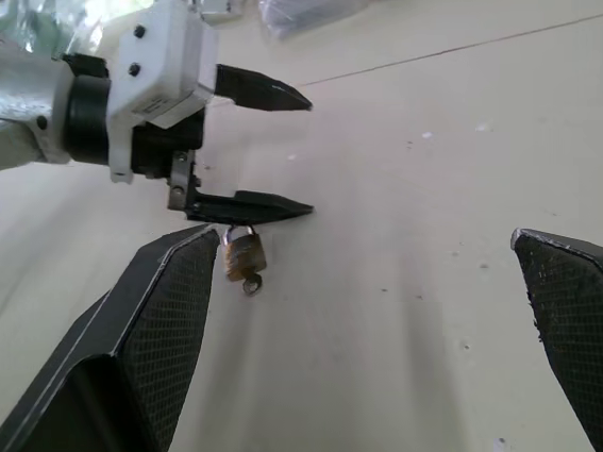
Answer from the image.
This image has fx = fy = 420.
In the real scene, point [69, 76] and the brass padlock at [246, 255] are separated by 12.6 cm, point to point.
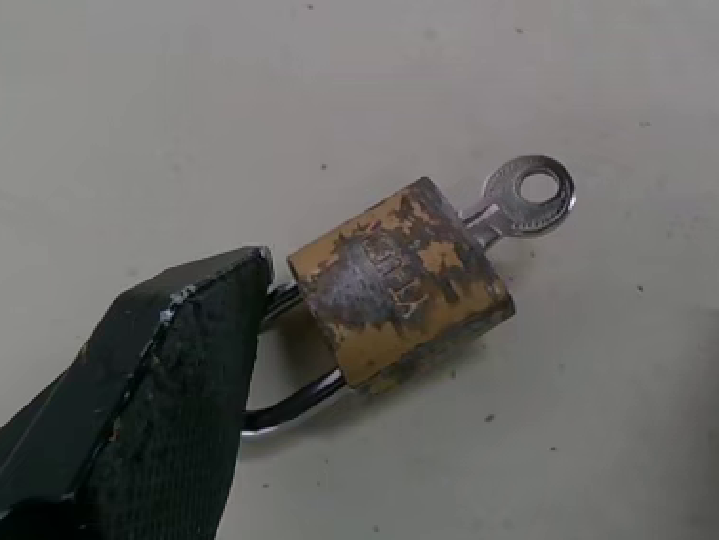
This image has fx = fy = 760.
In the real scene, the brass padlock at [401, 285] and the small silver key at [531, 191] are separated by 3.0 cm, point to point.
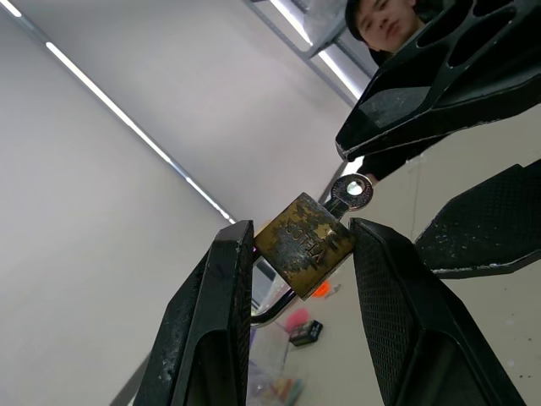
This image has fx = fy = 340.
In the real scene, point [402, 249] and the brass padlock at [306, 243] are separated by 2.9 cm, point to point.
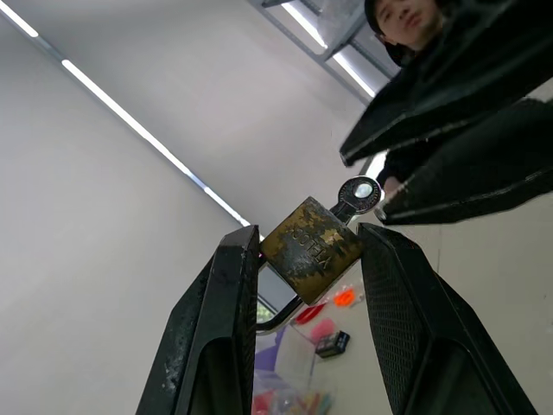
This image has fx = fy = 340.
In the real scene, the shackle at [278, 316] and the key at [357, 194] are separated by 4.7 cm, point to point.
